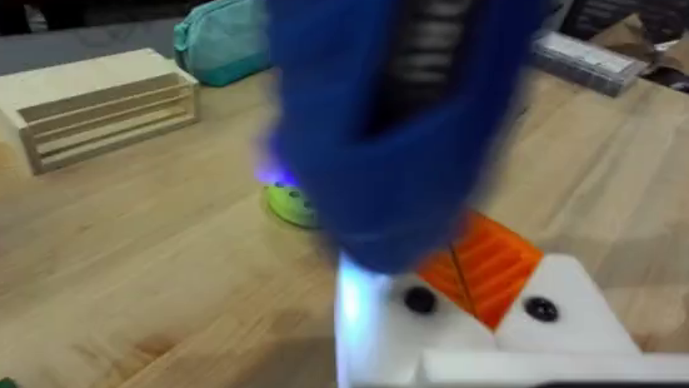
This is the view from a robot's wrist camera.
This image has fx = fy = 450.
<question>How far does the surface at [687, 1] lie from the point of view of this shot?</question>
<answer>137.9 cm.</answer>
<question>How far does the surface at [575, 167] lie from the point of view of this shot?</question>
<answer>57.5 cm.</answer>
<question>How far does the surface at [645, 258] lie from the point of view of this shot?</question>
<answer>45.7 cm.</answer>
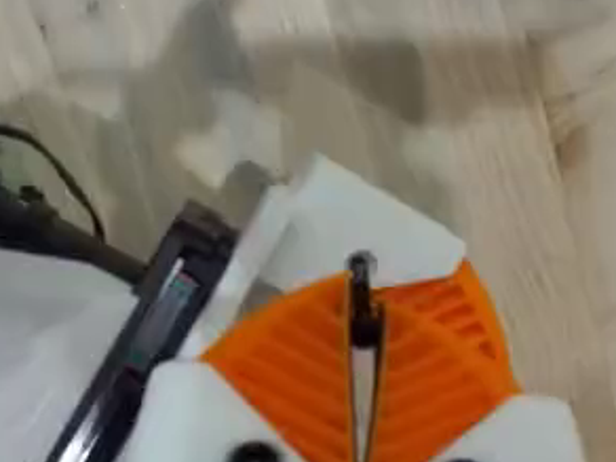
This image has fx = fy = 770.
<question>How far does the surface at [193, 353] lie from the point of view of this shot?</question>
<answer>21.0 cm.</answer>
<question>How far does the surface at [361, 258] lie from the point of view of this shot?</question>
<answer>21.9 cm.</answer>
<question>How far does the surface at [608, 79] lie from the point of view of this shot?</question>
<answer>39.0 cm.</answer>
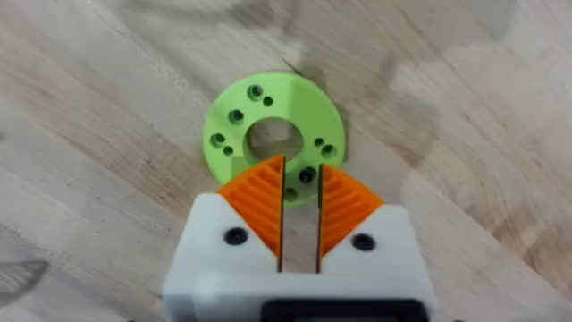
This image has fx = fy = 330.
<question>How far does the surface at [494, 262] lie from the point of view of this shot?</question>
<answer>25.3 cm.</answer>
<question>How far does the surface at [70, 278] lie from the point of view of this shot?</question>
<answer>26.3 cm.</answer>
<question>How far does the surface at [558, 14] lie from the point of view of this shot?</question>
<answer>19.5 cm.</answer>
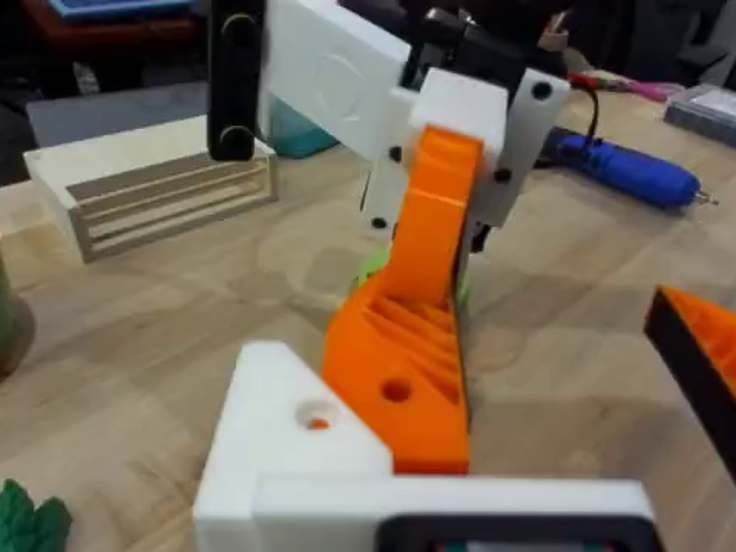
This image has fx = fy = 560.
<question>How far does the surface at [595, 193] lie from the point of view of this shot?</question>
<answer>61.1 cm.</answer>
<question>How far does the surface at [732, 289] lie from the point of view of this shot?</question>
<answer>48.5 cm.</answer>
<question>How far does the surface at [604, 367] lie from the point of view of this shot?</question>
<answer>39.9 cm.</answer>
